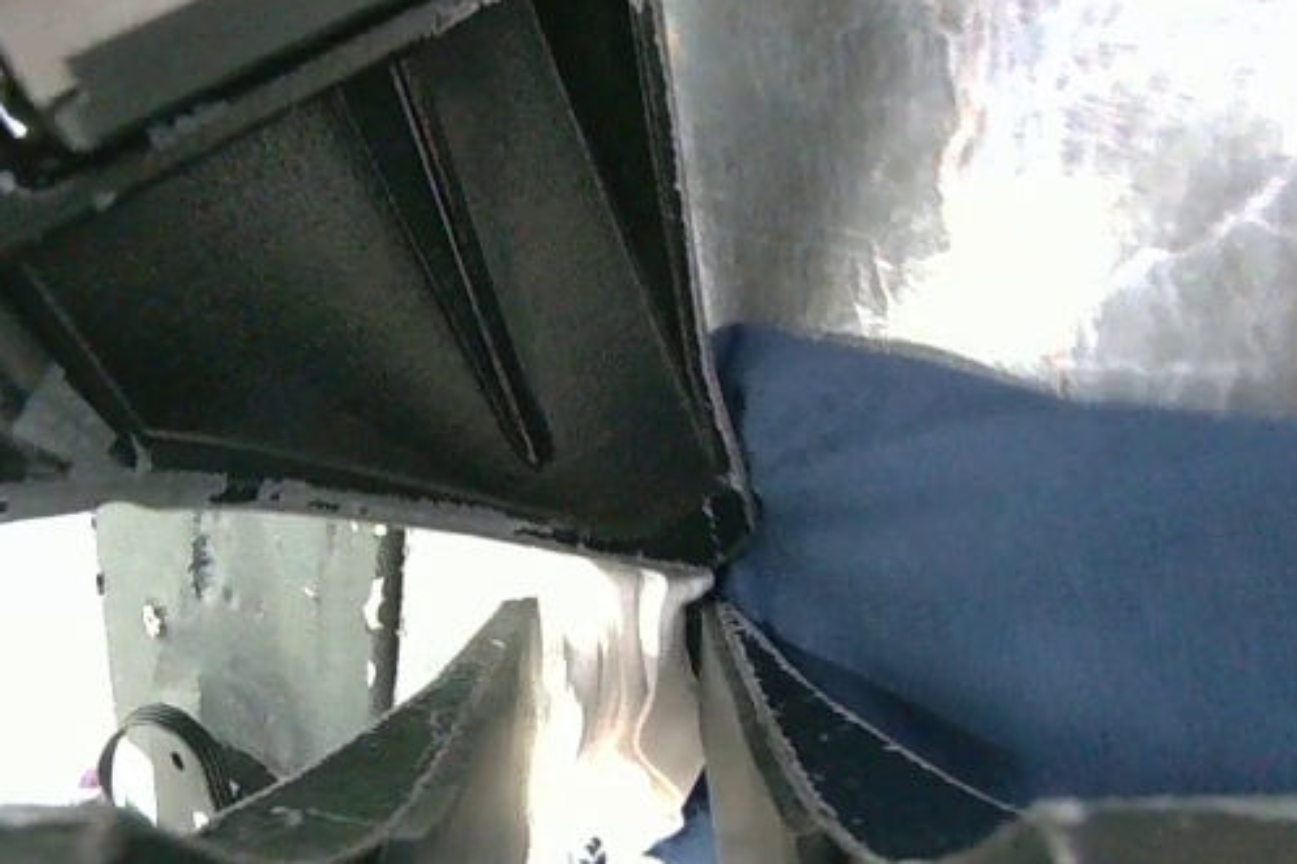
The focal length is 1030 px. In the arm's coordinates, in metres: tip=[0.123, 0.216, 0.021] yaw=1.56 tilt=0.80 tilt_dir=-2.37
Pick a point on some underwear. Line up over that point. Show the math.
Underwear: pixel (1110, 572)
Going straight down, the gripper lands at: (621, 638)
Gap right in the image ≈ 0.063 m
Gap up in the image ≈ 0.023 m
Image right, in the arm's axes = (cos(yaw), sin(yaw)) = (cos(1.56), sin(1.56)) = (0.011, 1.000)
Image up, in the arm's axes = (-sin(yaw), cos(yaw)) = (-1.000, 0.011)
Move = gap right × image right + gap up × image up = 0.063 × (0.011, 1.000) + 0.023 × (-1.000, 0.011) = (-0.022, 0.063) m
Goal = tip + move = (0.123, 0.216) + (-0.022, 0.063) = (0.101, 0.279) m
Length of the move = √((-0.022)² + 0.063²) = 0.067 m
Lined up before moving (within 0.02 m)? 0.067 ≥ 0.02, so no
